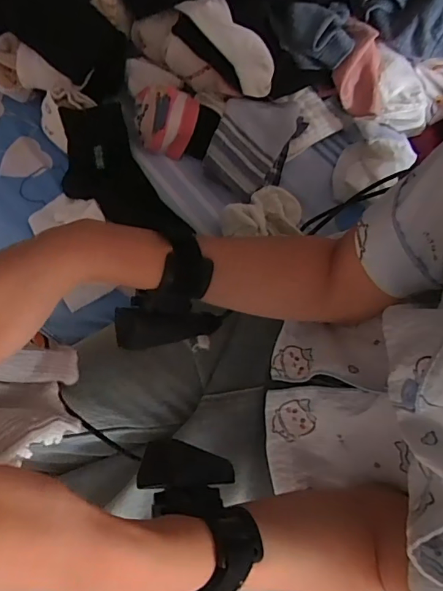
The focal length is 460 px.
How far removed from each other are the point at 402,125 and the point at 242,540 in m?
0.54

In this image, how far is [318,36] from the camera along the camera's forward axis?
0.54 meters

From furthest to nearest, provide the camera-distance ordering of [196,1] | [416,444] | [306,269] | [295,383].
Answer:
[196,1] → [295,383] → [306,269] → [416,444]

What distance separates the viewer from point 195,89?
576mm

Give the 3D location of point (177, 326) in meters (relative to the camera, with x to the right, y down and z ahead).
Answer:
(-0.034, 0.024, 0.354)

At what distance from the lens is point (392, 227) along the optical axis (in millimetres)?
310

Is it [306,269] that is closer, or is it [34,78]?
[306,269]

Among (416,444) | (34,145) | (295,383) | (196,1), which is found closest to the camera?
(416,444)

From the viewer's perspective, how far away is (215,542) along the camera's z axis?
0.26 meters

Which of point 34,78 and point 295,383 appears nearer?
point 295,383

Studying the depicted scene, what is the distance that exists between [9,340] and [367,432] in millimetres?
270

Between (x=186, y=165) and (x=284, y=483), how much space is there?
376 mm

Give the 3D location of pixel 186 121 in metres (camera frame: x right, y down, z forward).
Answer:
(-0.041, -0.202, 0.532)

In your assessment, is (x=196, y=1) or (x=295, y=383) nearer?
(x=295, y=383)

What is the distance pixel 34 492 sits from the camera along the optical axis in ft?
0.72

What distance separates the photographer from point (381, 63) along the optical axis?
577 mm

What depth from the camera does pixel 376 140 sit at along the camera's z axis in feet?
1.81

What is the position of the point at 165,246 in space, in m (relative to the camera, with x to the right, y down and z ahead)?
(-0.039, -0.034, 0.313)

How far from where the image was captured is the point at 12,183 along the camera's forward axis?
53.9cm

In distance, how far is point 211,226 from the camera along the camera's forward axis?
56.1 cm

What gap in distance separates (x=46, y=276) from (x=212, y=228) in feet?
1.02

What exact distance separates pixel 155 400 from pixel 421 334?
263mm

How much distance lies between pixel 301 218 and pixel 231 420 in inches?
11.16
